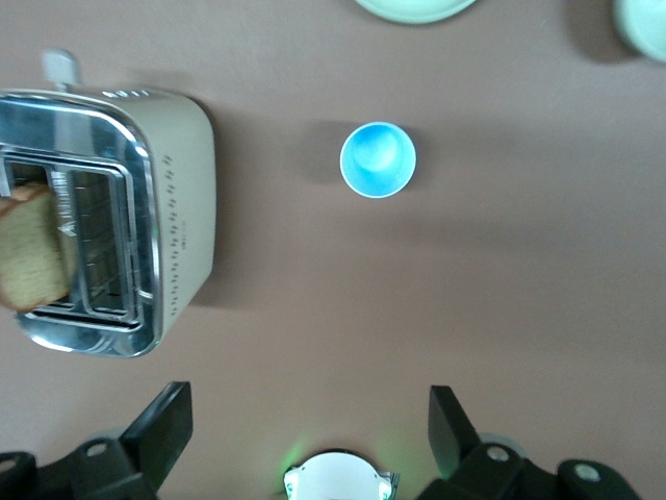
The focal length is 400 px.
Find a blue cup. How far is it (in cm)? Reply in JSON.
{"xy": [378, 156], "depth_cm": 47.2}
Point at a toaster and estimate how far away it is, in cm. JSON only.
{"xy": [123, 156], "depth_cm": 32.4}
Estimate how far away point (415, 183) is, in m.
0.502
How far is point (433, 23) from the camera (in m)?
0.433
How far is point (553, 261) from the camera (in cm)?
53.3
